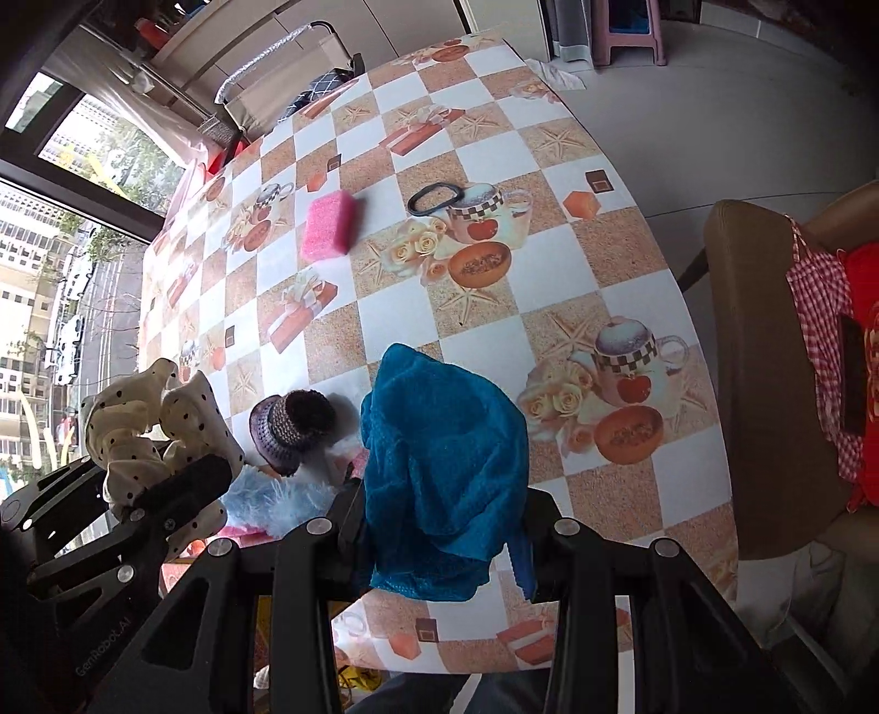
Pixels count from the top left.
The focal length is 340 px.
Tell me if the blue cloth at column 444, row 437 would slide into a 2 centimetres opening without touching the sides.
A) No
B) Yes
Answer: A
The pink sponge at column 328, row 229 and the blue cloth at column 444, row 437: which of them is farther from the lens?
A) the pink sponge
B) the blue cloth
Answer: A
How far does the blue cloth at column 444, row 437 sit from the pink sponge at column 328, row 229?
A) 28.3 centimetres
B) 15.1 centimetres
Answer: A
